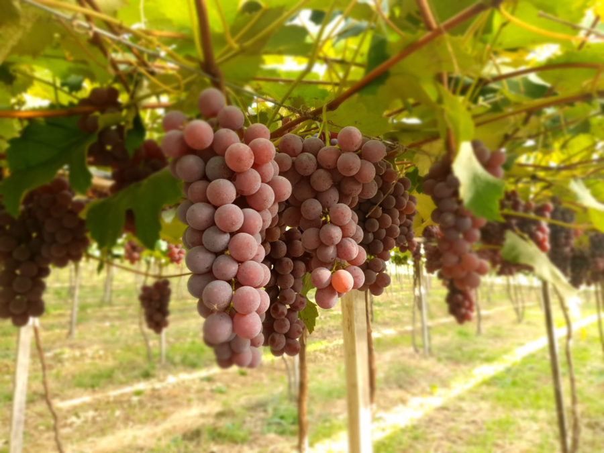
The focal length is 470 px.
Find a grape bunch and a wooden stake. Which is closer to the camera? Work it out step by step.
Grape bunch: at (226, 221), depth ≈ 36.9 cm
Wooden stake: at (75, 300), depth ≈ 404.2 cm
Depths: 36.9 < 404.2
Closer: grape bunch
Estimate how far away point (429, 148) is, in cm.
52.5
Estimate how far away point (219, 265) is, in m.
0.368
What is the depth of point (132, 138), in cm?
85.5
